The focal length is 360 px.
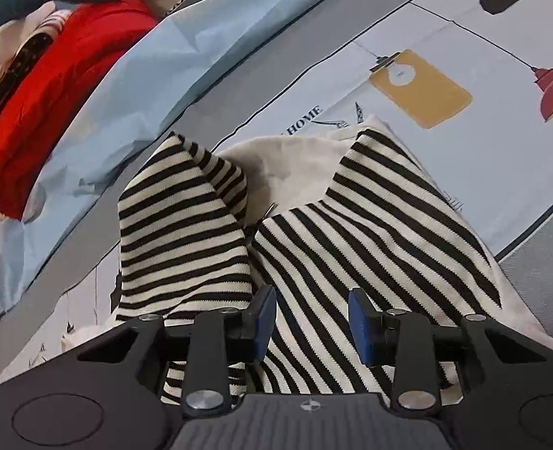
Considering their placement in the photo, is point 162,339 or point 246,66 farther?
point 246,66

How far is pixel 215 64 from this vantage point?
1.748 ft

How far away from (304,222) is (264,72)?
28.6 centimetres

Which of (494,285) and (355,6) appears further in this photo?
(355,6)

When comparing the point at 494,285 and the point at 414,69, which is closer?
the point at 494,285

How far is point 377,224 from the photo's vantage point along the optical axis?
27.4cm

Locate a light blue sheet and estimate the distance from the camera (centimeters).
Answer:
(200,33), 53.3 centimeters

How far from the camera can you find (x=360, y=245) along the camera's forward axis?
0.268 metres

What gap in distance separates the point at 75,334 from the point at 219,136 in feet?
1.277

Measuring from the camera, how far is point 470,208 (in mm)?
242

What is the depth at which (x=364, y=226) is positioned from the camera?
0.912 ft

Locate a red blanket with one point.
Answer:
(56, 81)

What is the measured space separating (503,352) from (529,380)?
0.062 ft

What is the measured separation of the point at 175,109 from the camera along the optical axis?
57.2cm

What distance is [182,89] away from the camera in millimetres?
558

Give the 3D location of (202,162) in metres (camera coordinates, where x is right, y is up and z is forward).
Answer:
(-0.063, 0.053, 0.301)

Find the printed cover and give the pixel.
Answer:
[508, 47]

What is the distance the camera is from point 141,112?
592 mm

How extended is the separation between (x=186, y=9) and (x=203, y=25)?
47 mm

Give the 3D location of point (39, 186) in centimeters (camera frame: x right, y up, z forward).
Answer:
(-53.7, 8.0, 68.3)
